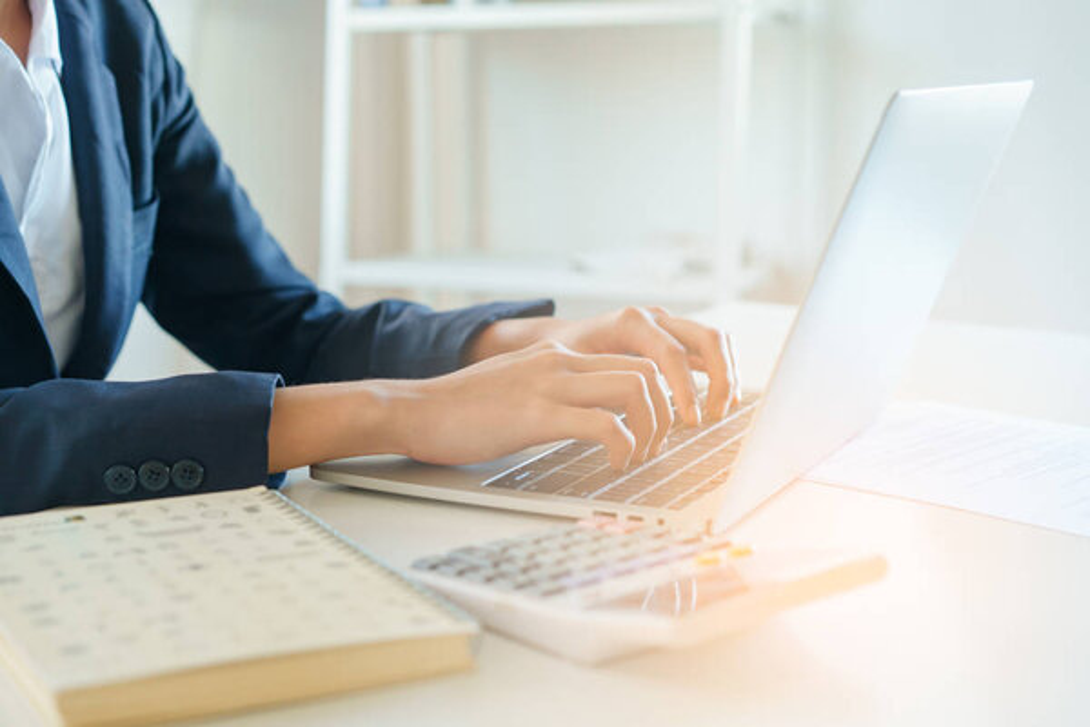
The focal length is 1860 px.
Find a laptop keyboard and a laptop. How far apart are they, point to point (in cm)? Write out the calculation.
Laptop keyboard: pixel (644, 482), depth ≈ 85.2 cm
Laptop: pixel (812, 360), depth ≈ 80.3 cm
Difference across the image ≈ 9.0 cm
Depth difference = 85.2 - 80.3 = 4.9 cm
Straight-line distance = sqrt(difference across the image^2 + depth difference^2) = sqrt(9.0^2 + 4.9^2) = 10.2 cm
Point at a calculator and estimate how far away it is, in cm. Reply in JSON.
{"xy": [631, 584], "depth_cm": 68.0}
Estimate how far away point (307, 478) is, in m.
0.91
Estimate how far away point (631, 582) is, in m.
0.68
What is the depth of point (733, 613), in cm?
67.0
